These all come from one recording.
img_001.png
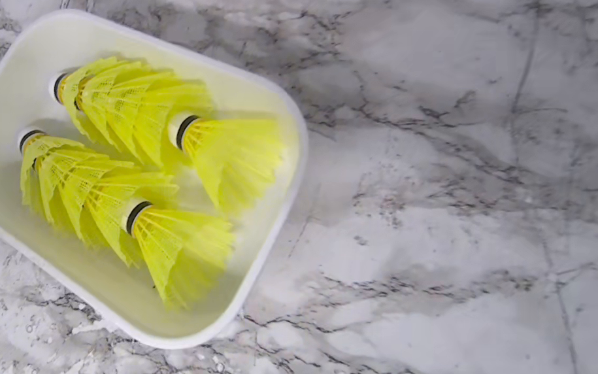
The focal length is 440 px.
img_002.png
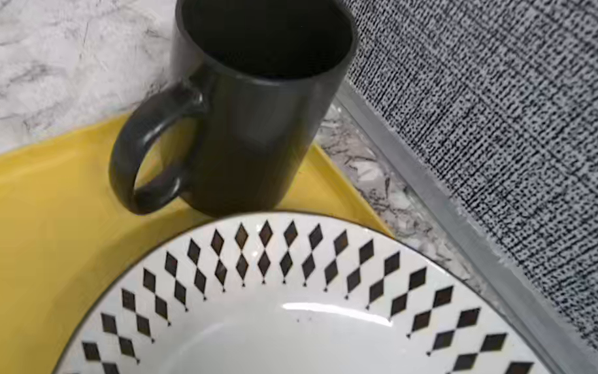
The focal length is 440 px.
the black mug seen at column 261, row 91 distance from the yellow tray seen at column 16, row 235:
14.4 centimeters
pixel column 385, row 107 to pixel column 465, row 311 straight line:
20.9 centimeters
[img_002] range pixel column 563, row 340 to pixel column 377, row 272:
16.6 centimeters
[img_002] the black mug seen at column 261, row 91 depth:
18.1 centimeters
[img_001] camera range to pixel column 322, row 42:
35.3 centimeters
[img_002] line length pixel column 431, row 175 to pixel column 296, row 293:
19.0 centimeters
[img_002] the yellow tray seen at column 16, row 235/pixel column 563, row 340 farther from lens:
pixel column 563, row 340
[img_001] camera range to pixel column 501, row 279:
30.3 centimeters
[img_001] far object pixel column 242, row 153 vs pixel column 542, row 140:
pixel column 542, row 140
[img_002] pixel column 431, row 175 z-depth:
37.7 centimeters
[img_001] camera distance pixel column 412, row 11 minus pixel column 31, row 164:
7.2 centimeters
